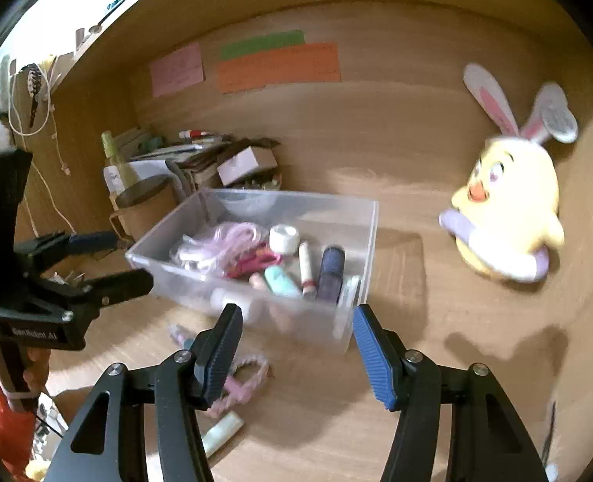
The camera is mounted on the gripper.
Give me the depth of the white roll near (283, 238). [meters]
About 0.297 meters from the camera.

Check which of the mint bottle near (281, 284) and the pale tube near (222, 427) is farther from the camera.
The farther one is the mint bottle.

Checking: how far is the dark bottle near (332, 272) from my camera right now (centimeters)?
It's about 24.9 centimeters away.

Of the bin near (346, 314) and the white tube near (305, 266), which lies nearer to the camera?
The nearer one is the bin.

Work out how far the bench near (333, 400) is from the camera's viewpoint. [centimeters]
About 16.5 centimeters from the camera.

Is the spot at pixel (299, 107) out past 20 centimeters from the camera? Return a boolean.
true

